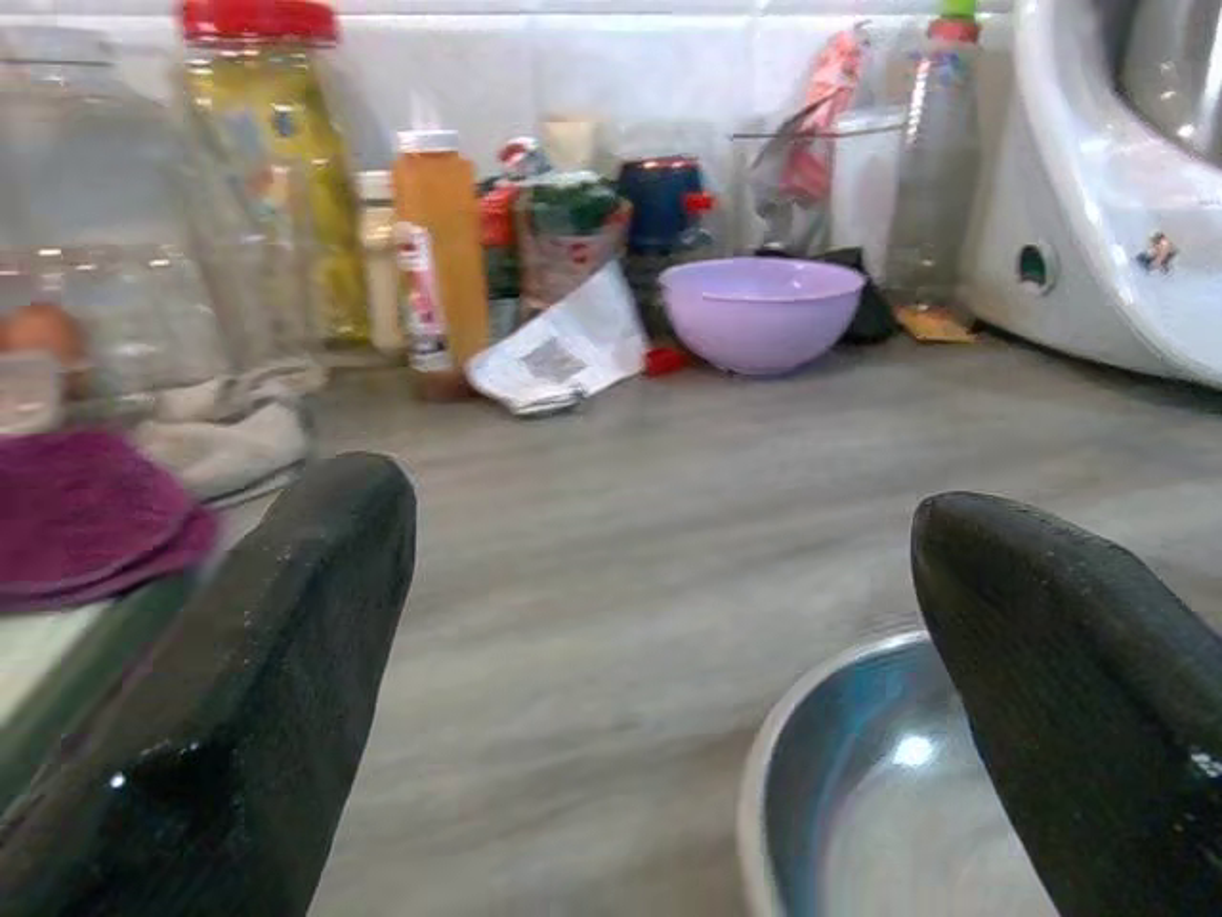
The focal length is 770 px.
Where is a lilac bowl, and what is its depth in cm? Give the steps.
Position in the image: (760, 316)
Edges: (671, 317), (852, 317)
Size in the image = 852 − 671 = 181 px
Real size ≈ 11.9 cm
Distance = focal length × real size ÷ size in the image = 770 × 11.9 ÷ 181 = 50.6 cm
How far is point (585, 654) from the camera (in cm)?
26.8
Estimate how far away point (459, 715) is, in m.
0.242
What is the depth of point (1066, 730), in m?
0.071
